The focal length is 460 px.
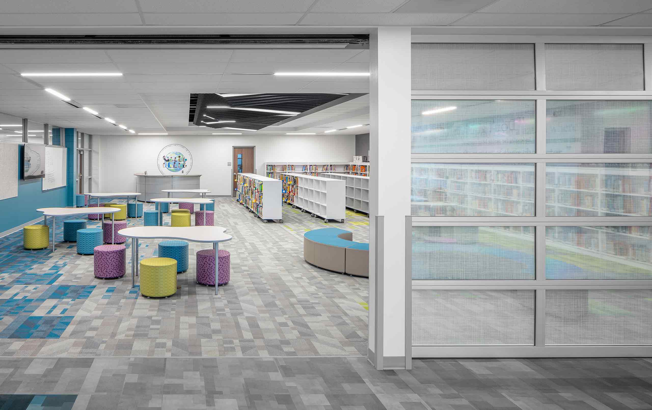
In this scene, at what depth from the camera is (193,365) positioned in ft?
12.6

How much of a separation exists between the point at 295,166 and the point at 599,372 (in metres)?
19.7

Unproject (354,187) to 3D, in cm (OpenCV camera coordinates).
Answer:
(103, -62, 1652)

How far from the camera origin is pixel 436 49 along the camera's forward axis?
13.0 feet

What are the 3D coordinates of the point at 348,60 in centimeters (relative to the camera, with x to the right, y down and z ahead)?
(25, -162, 518)

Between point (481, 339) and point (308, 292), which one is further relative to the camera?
point (308, 292)

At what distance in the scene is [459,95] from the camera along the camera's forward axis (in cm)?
396

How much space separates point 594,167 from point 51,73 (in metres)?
6.21

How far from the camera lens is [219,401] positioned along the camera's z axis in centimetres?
324

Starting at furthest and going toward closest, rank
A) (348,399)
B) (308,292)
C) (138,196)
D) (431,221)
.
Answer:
(138,196) → (308,292) → (431,221) → (348,399)

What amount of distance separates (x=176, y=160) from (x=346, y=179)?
9.36m

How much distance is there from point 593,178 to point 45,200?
13.8m

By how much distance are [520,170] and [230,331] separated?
3.18 metres

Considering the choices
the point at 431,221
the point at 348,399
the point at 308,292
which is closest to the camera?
the point at 348,399

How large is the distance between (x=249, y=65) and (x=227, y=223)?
830 cm

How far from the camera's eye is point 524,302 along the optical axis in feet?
13.3

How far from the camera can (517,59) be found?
159 inches

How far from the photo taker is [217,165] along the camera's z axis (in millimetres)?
22344

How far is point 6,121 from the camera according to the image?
1052 centimetres

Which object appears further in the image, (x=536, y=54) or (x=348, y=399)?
(x=536, y=54)

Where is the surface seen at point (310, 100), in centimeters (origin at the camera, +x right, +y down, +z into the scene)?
(-36, -251, 1113)

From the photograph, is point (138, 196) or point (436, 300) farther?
point (138, 196)

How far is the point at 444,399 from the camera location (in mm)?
3320
